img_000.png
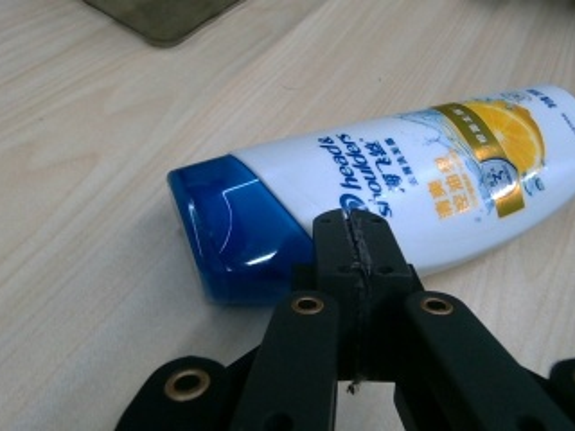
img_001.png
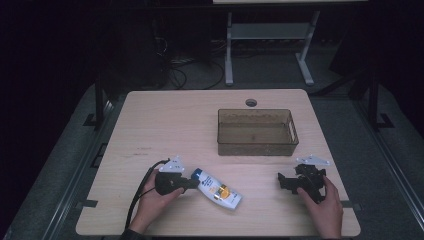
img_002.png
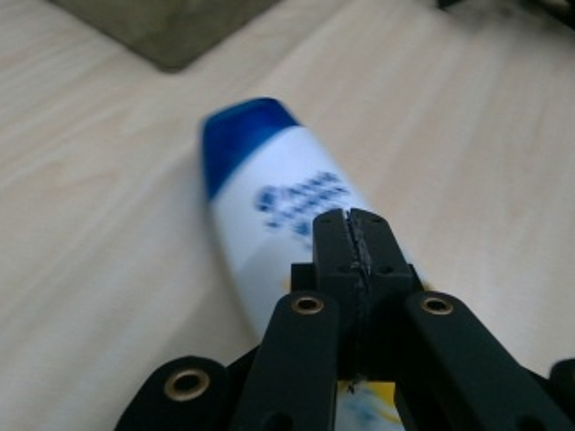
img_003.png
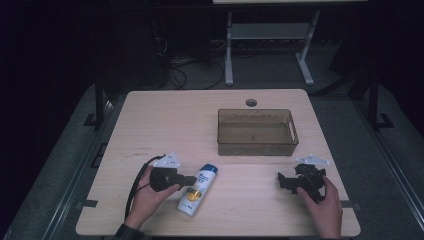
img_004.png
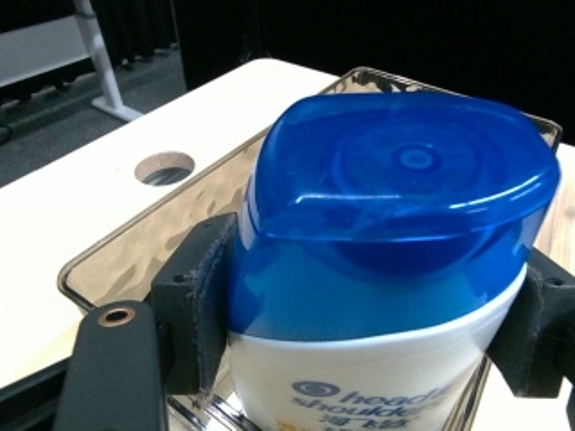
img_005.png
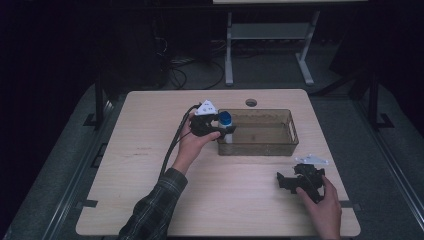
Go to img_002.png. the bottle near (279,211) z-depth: 137 millimetres.
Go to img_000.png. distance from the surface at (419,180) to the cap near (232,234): 64 millimetres.
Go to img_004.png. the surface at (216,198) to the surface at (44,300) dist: 123 millimetres.
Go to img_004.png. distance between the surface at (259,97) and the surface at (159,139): 121 millimetres.
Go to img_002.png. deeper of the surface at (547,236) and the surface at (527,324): The surface at (547,236).
